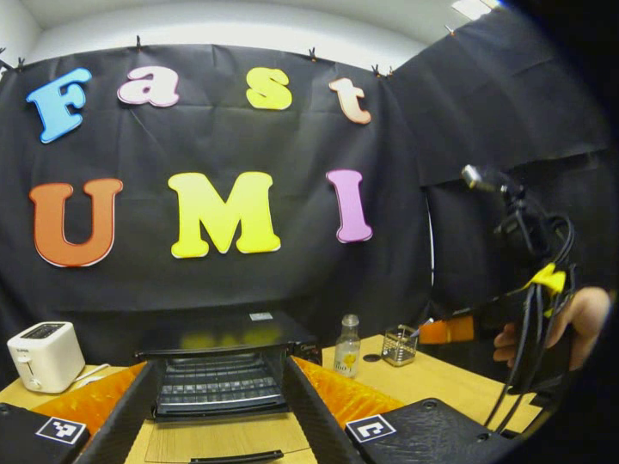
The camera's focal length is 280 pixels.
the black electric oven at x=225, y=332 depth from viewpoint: 47.6 centimetres
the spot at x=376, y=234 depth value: 103.2 centimetres
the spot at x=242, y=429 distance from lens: 37.8 centimetres
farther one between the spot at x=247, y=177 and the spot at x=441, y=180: the spot at x=441, y=180
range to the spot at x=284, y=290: 83.5 centimetres
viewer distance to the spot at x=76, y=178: 58.1 centimetres
